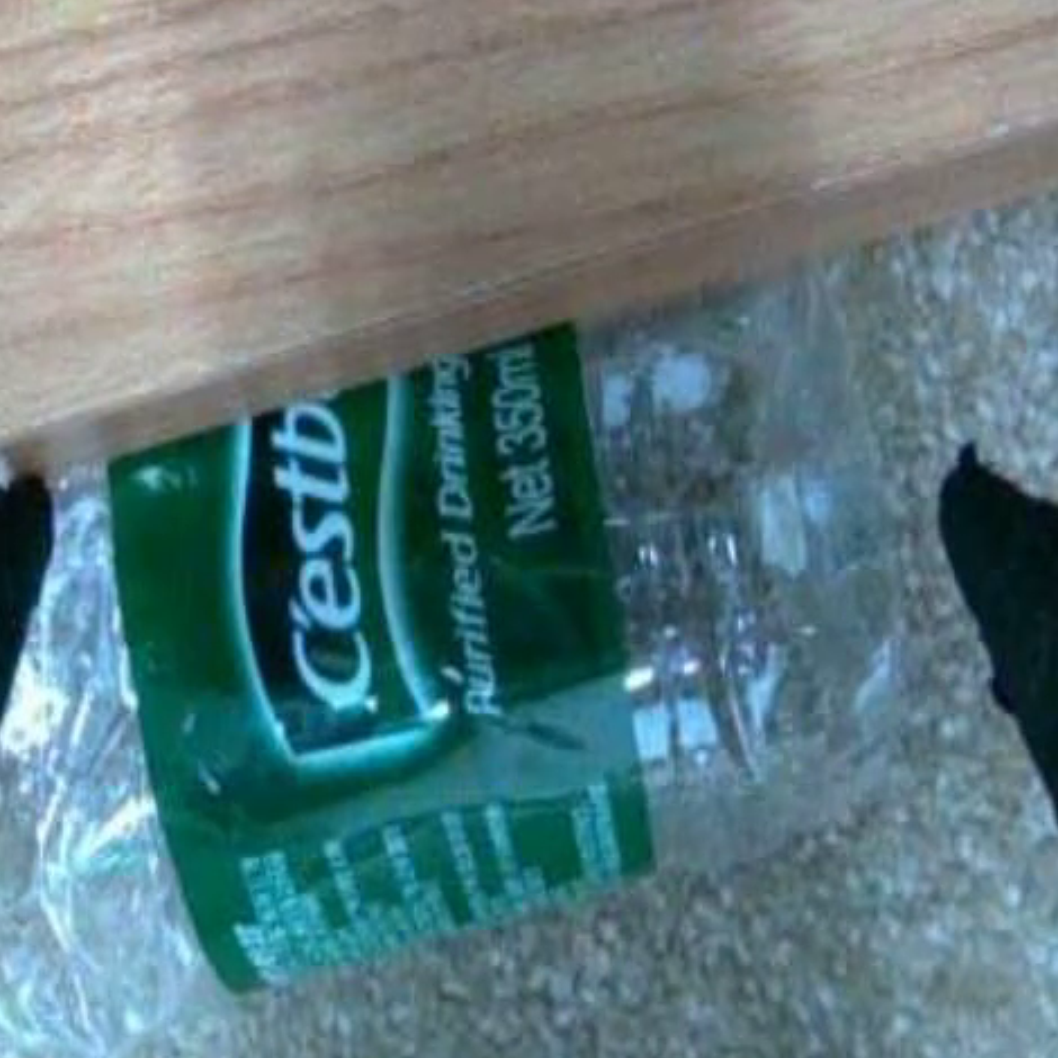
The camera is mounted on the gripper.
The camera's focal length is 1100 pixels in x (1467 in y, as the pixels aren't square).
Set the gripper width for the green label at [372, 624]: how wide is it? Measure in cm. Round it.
5 cm
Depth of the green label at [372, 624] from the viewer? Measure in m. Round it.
0.12 m
